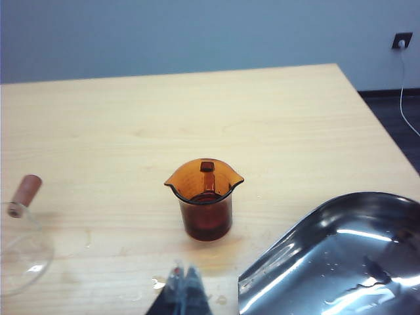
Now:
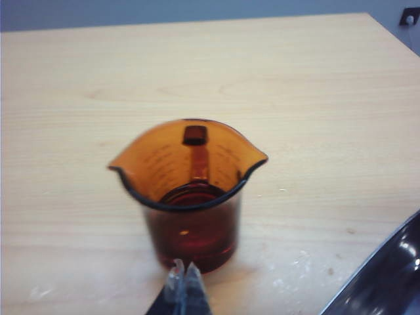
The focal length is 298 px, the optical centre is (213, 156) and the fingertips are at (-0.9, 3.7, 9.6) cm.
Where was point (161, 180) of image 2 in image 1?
[189, 190]
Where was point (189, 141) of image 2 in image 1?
[203, 169]
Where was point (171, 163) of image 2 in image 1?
[194, 181]
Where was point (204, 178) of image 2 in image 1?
[212, 190]
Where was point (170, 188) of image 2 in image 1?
[194, 194]
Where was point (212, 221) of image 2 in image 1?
[216, 211]
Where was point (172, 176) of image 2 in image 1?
[195, 188]
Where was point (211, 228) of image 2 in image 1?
[215, 214]
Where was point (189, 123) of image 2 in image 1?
[204, 160]
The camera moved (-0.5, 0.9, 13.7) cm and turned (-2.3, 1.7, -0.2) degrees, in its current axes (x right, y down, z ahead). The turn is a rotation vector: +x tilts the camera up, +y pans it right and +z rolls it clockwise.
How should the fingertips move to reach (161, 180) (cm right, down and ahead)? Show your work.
In image 1: (189, 190)
Lens distortion: small
Corrected for the turn = (189, 190) rotated by (2.3, -1.7, 0.2) degrees = (180, 178)
Shift in x = 180 − 161 = 19 px
Pixels from centre = 180 − 213 = -33 px
Depth = (focal length × move right − pixels from centre × move ahead) ÷ shift = (298 × (-0.5) − (-33) × 13.7) ÷ 19 = (-149 − (-452.1)) ÷ 19 = 303.1 ÷ 19 = 16.0 cm
Right of the camera = (x − centre x) × depth ÷ focal length = (161 − 213) × 16.0 ÷ 298 = -2.8 cm
Down from the camera = (y − centre y) × depth ÷ focal length = (180 − 156) × 16.0 ÷ 298 = 1.3 cm
Offset = (right, down, depth) − fingertips = (-2.8, 1.3, 16.0) − (-0.9, 3.7, 9.6) = (-1.9, -2.4, 6.4) cm
Would closing now pinch that exact spot? no
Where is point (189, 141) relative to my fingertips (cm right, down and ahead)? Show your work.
In image 1: (203, 169)
Lens distortion: small
Corrected for the turn = (203, 169) rotated by (2.3, -1.7, 0.2) degrees = (194, 157)
Shift in y = 157 − 141 = 16 px
Pixels from centre = 157 − 156 = 1 px
Depth = (focal length × move down − pixels from centre × move ahead) ÷ shift = (298 × 0.9 − 1 × 13.7) ÷ 16 = (268.2 − 13.7) ÷ 16 = 254.5 ÷ 16 = 15.9 cm
Right of the camera = (x − centre x) × depth ÷ focal length = (189 − 213) × 15.9 ÷ 298 = -1.3 cm
Down from the camera = (y − centre y) × depth ÷ focal length = (141 − 156) × 15.9 ÷ 298 = -0.8 cm
Offset = (right, down, depth) − fingertips = (-1.3, -0.8, 15.9) − (-0.9, 3.7, 9.6) = (-0.4, -4.5, 6.3) cm
Would closing now pinch that exact spot? no
